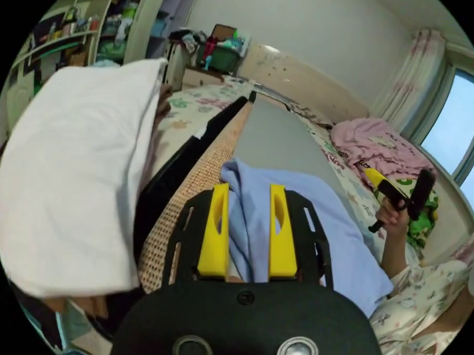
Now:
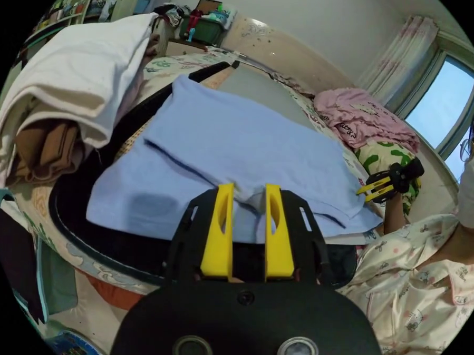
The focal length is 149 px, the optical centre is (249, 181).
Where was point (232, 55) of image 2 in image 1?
[248, 84]
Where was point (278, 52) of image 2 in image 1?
[293, 81]
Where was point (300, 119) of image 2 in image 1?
[322, 168]
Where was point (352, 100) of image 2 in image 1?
[369, 132]
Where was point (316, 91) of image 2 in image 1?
[332, 121]
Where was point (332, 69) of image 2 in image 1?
[347, 95]
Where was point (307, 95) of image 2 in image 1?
[323, 126]
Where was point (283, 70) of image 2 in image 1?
[299, 99]
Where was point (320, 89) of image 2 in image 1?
[336, 119]
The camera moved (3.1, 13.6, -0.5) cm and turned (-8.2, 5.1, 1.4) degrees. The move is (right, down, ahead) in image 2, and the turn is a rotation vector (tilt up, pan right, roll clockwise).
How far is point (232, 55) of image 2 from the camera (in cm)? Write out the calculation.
In image 1: (248, 84)
Lens distortion: too large to triangulate
Depth ≈ 149.2 cm
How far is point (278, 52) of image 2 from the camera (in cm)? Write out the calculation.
In image 1: (293, 81)
Lens distortion: too large to triangulate
Depth ≈ 164.2 cm
